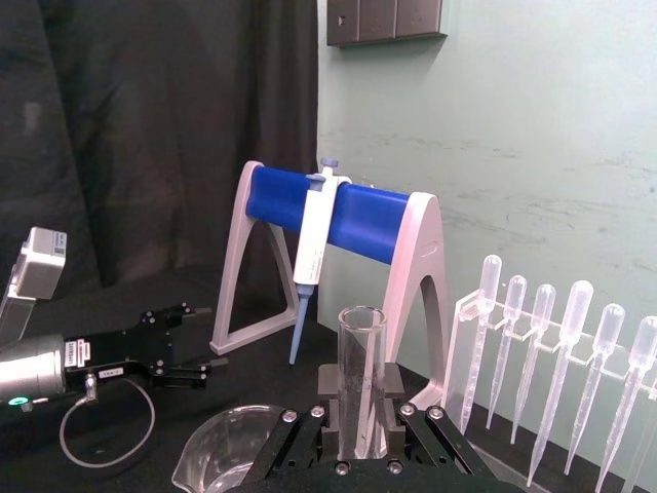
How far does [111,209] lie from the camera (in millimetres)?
772

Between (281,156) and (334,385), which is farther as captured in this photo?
(281,156)

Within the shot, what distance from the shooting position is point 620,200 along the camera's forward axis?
1.966ft

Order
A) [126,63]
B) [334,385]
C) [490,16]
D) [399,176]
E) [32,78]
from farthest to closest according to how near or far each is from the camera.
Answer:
1. [399,176]
2. [126,63]
3. [490,16]
4. [32,78]
5. [334,385]

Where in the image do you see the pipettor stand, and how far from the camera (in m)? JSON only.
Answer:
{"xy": [374, 225], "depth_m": 0.410}

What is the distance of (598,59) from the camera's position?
58.0 cm

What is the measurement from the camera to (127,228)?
808mm

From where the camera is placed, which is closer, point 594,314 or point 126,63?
point 594,314

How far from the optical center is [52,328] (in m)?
0.653

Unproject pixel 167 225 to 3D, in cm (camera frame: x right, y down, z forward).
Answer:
(-34.4, -4.7, 86.7)

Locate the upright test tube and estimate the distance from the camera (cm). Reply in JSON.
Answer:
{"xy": [361, 355], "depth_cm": 13.8}

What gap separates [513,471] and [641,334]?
8.50 inches

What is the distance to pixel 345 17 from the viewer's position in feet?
2.667

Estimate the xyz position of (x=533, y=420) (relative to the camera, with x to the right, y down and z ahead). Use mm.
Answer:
(391, 329, 762)

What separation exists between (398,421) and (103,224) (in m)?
0.782

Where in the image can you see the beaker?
(231,456)

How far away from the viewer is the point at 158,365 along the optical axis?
404mm

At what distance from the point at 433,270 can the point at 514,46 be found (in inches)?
18.60

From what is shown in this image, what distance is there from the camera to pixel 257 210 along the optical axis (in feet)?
1.811

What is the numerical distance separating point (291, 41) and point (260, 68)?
0.086m
